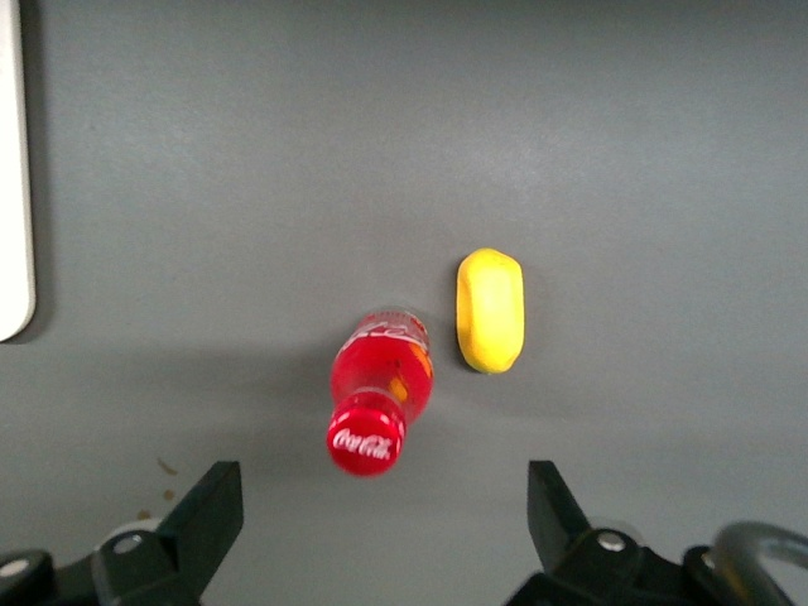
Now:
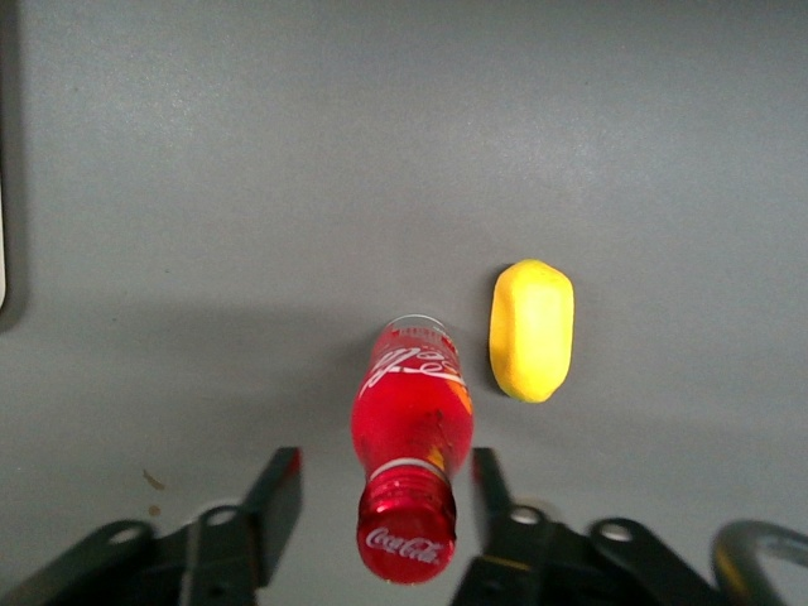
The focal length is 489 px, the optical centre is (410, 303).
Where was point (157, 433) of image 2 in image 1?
[169, 423]
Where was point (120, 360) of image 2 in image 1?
[135, 359]
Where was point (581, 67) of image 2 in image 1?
[518, 84]
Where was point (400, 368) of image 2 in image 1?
[368, 333]
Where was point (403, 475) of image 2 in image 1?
[362, 396]
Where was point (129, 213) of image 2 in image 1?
[139, 230]
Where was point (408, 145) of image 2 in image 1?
[376, 158]
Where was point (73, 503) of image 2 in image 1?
[96, 491]
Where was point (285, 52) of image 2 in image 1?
[268, 86]
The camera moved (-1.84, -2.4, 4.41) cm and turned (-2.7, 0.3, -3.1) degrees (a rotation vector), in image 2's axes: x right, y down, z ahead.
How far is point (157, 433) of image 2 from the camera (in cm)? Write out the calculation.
Match in image 1: (169, 423)
Lens distortion: small
With the camera's turn undone = (169, 423) rotated by (2.7, -0.3, 3.1) degrees = (163, 386)
Shift in y = 386 − 433 = -47 px
Pixels from centre = 386 − 303 = 83 px
Depth = (focal length × move down − pixels from centre × move ahead) / shift = (489 × (-2.4) − 83 × 4.41) / (-47) = (-1173.6 − 366.03) / (-47) = -1539.63 / (-47) = 32.8 cm
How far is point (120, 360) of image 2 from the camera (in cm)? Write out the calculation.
Match in image 1: (135, 359)
Lens distortion: small
With the camera's turn undone = (135, 359) rotated by (2.7, -0.3, 3.1) degrees = (131, 321)
Shift in y = 321 − 360 = -39 px
Pixels from centre = 321 − 303 = 18 px
Depth = (focal length × move down − pixels from centre × move ahead) / shift = (489 × (-2.4) − 18 × 4.41) / (-39) = (-1173.6 − 79.38) / (-39) = -1252.98 / (-39) = 32.1 cm
